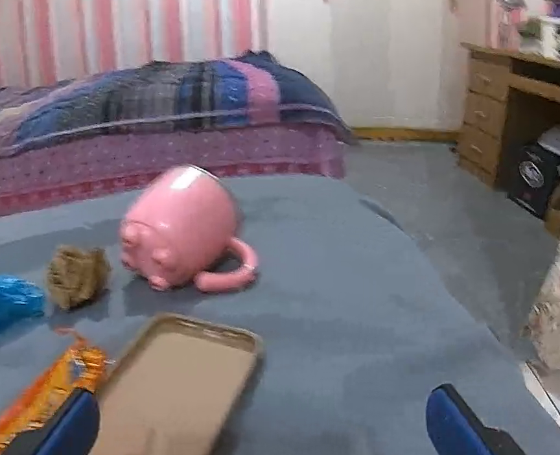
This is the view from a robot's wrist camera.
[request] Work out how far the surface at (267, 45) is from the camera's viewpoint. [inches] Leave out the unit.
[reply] 94.5
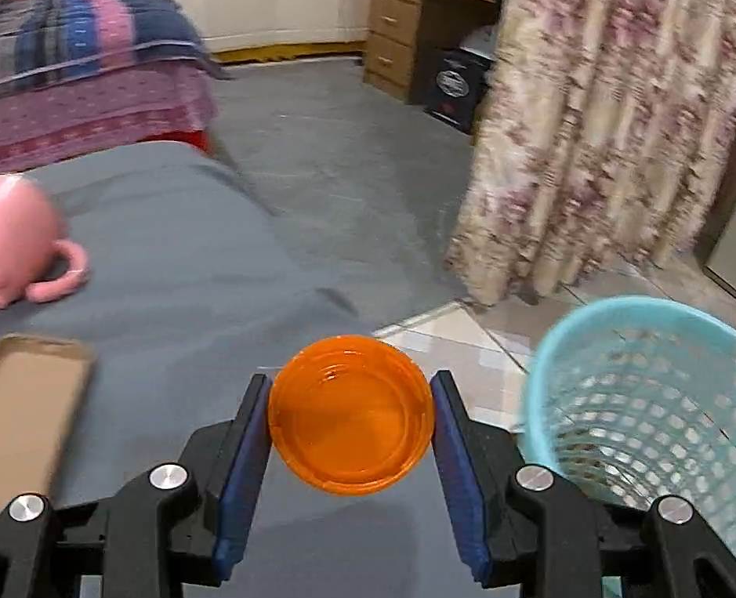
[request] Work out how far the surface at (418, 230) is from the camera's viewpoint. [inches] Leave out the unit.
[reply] 51.0
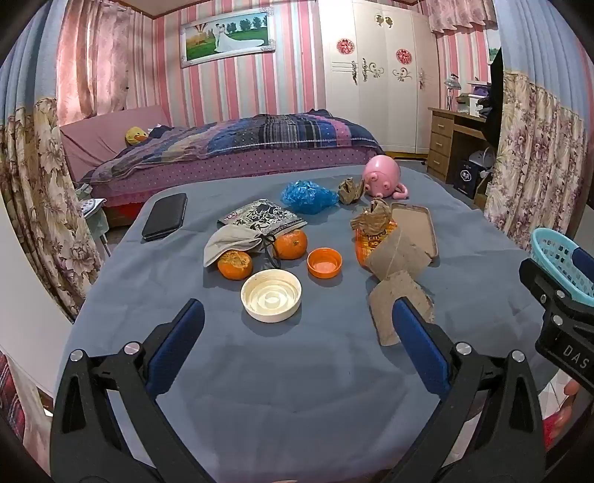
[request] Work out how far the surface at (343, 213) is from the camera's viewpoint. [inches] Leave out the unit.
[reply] 15.3
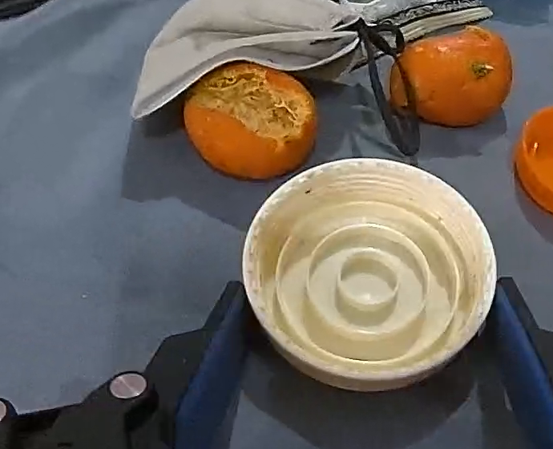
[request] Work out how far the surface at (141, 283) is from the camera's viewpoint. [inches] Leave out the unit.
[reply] 5.4
